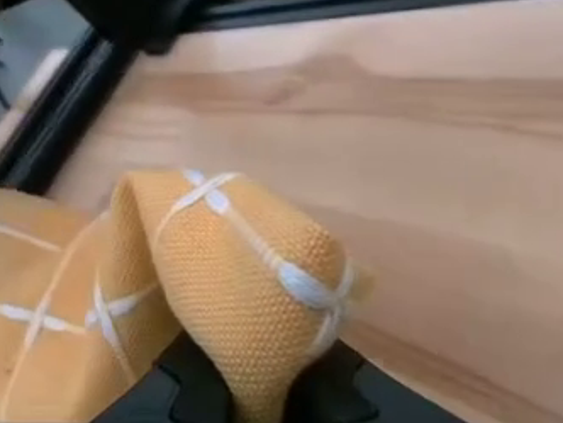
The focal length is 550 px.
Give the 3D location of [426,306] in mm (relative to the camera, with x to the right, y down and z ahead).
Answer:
(41, 28, 166)

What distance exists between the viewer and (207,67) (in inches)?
12.48

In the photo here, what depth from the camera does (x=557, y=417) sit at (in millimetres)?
135

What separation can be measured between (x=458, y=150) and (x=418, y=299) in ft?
0.175

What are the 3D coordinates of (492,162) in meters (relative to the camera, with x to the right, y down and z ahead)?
(0.064, -0.015, 0.180)

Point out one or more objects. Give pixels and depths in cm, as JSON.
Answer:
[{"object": "yellow towel", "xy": [234, 293], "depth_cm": 7.7}]

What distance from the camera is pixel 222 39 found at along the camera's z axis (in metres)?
0.325

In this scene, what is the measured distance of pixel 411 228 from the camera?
0.183 metres

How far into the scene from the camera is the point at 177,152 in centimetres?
28.8

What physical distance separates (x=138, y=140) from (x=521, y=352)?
0.787 feet

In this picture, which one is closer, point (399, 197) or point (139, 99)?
point (399, 197)

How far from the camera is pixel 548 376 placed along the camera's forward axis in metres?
0.140

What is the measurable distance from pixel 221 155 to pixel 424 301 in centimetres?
13.1

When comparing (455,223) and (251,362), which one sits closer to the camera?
(251,362)

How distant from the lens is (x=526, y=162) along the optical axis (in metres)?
0.174

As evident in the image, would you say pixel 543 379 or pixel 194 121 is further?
pixel 194 121

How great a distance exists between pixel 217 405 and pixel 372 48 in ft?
0.679

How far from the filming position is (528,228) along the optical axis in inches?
6.42
